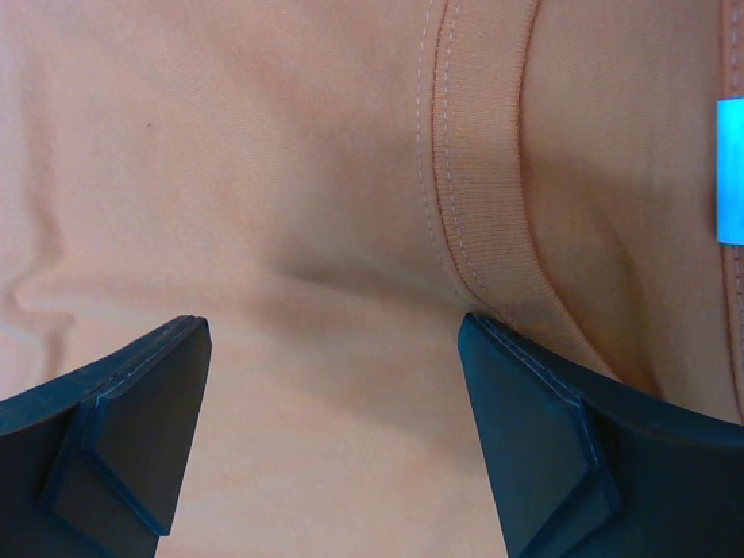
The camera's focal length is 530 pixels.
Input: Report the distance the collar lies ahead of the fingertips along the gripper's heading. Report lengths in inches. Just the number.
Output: 0.5
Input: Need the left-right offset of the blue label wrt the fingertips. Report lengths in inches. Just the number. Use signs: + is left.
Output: -3.3
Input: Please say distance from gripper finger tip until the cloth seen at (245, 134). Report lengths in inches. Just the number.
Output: 2.3
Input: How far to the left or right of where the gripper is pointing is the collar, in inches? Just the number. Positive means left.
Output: -1.6
